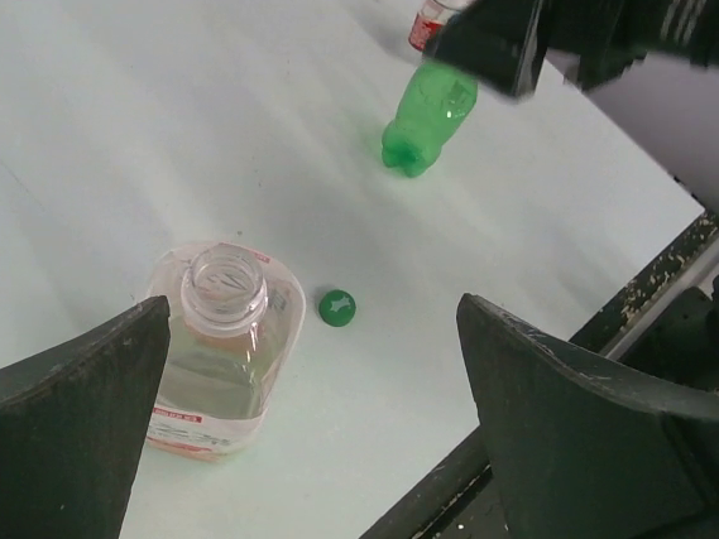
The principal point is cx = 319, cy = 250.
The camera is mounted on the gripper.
In millimeters, what is the displacement from the camera's optical center to the green bottle? Use the axes x right, y down, z forward. (103, -131, 422)
